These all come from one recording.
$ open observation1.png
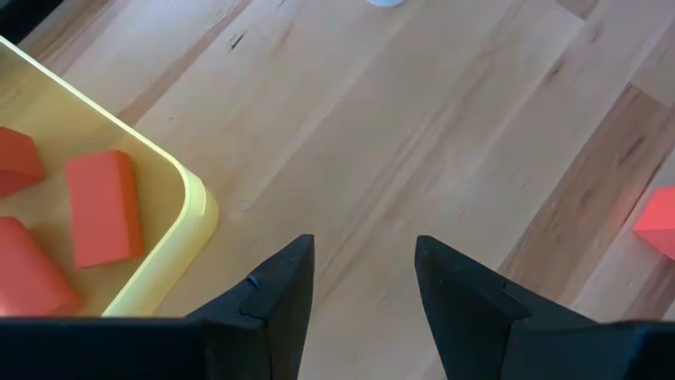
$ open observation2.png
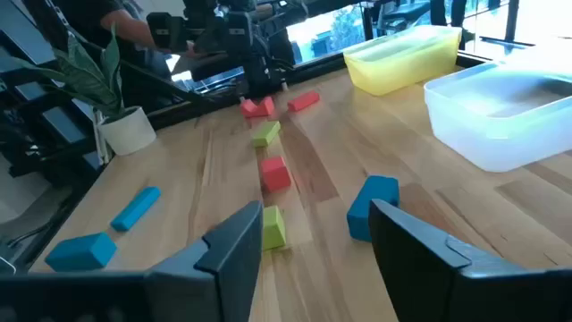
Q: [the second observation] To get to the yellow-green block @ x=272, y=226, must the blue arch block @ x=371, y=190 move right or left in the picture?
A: Left
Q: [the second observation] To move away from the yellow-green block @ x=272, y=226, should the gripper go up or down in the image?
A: Up
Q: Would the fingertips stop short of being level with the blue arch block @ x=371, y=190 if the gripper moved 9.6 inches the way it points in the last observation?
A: No
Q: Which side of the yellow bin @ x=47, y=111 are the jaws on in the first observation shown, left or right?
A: Right
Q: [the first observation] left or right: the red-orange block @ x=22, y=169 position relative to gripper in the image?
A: Left
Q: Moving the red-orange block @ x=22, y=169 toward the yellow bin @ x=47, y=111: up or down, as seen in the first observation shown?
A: Up
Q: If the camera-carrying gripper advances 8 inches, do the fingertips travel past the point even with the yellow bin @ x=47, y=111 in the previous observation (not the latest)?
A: Yes
